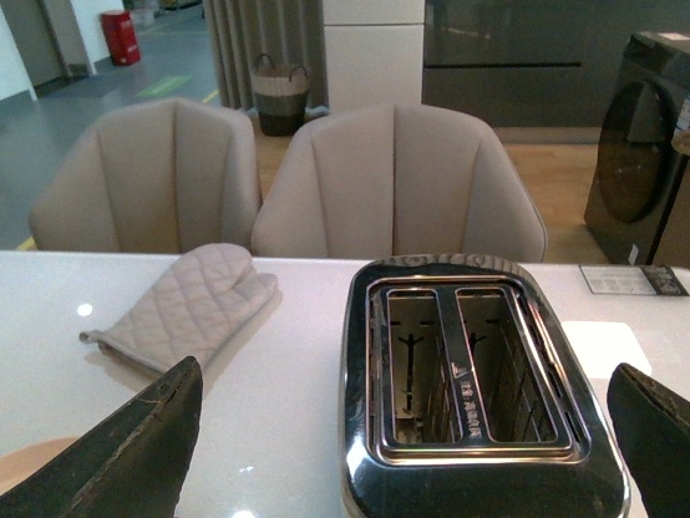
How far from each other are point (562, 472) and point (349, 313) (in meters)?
0.18

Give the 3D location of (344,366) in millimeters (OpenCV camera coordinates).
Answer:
(0, 70, 322)

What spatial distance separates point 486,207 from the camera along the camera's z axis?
0.86 metres

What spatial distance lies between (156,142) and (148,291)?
0.43 m

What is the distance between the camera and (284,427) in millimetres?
517

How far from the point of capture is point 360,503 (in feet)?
0.79

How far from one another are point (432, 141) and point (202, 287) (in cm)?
48.4

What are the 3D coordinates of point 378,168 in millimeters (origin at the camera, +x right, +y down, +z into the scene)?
(61, -165, 911)

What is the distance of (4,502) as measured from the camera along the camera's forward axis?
6.4 cm

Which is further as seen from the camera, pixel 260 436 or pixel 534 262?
pixel 534 262

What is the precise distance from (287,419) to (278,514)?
107 millimetres

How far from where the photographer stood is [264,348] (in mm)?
618

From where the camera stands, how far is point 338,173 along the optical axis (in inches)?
35.29

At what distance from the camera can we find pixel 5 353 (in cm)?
62.6

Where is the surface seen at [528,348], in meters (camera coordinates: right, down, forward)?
(0.127, 0.061, 0.336)

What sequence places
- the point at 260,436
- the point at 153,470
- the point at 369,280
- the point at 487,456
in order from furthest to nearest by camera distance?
the point at 260,436 > the point at 369,280 > the point at 487,456 > the point at 153,470

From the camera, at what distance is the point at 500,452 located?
0.26m

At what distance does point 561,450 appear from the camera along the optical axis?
0.26 m

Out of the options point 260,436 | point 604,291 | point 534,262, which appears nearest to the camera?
point 260,436

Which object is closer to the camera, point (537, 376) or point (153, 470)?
point (153, 470)

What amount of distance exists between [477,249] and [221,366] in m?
0.50

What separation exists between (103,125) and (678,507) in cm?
108.3
